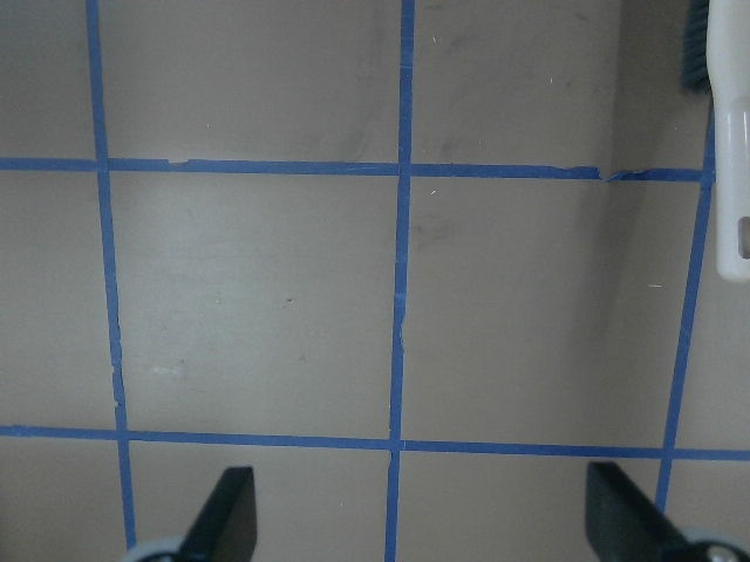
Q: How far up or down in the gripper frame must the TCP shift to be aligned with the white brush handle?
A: up: 7.5 in
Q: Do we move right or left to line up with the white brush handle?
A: right
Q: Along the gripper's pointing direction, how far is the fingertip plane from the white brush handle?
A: approx. 8.3 in
